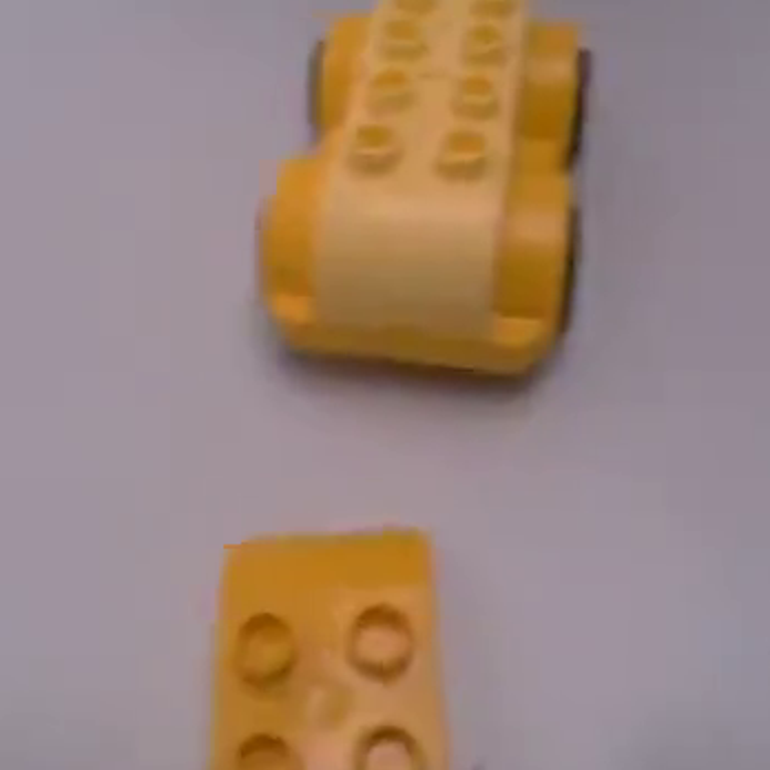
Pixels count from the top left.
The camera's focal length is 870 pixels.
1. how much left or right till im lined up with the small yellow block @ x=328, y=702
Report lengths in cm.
0.6 to the left
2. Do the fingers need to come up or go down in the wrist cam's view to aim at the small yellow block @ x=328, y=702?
down
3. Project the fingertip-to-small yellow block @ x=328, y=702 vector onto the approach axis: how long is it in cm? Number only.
1.4
